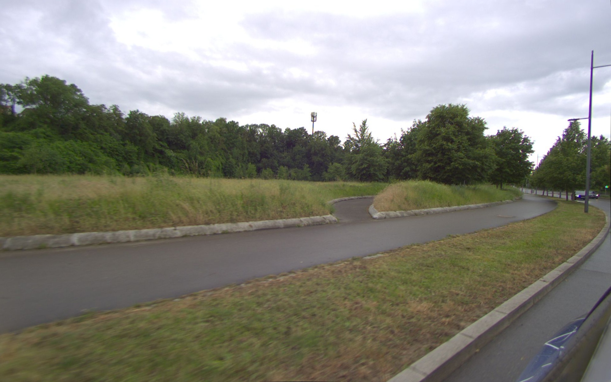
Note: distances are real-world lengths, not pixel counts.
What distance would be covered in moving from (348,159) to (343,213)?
3430 centimetres

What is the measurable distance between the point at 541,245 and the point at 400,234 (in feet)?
10.9

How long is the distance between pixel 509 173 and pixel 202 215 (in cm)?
4458

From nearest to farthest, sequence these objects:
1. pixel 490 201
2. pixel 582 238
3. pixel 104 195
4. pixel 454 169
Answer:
pixel 104 195, pixel 582 238, pixel 490 201, pixel 454 169

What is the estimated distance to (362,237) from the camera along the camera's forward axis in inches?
316

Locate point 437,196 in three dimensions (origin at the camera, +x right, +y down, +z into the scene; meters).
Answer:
(7.70, 0.51, 17.87)

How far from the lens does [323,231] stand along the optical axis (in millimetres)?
8898

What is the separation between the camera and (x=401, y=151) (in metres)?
44.1

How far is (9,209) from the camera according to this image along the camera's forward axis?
6.57 meters

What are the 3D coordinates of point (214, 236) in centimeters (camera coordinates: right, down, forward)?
(-214, 115, 774)

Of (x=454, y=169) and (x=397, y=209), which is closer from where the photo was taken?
(x=397, y=209)

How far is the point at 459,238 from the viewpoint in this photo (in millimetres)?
8207

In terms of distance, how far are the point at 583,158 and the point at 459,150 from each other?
54.1ft

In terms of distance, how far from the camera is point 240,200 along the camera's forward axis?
9.43 metres

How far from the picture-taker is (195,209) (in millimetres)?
8391

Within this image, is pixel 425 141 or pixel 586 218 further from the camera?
pixel 425 141

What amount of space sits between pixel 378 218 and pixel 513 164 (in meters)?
37.6

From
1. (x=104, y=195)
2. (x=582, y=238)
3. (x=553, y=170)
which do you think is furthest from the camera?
(x=553, y=170)

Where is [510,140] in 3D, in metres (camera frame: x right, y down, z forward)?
(27.26, -5.86, 41.22)

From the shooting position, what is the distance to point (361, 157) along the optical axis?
1532 inches

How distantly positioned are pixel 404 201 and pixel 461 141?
550 inches

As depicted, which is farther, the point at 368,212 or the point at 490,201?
the point at 490,201

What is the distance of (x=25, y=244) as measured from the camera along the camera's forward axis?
5.97 m
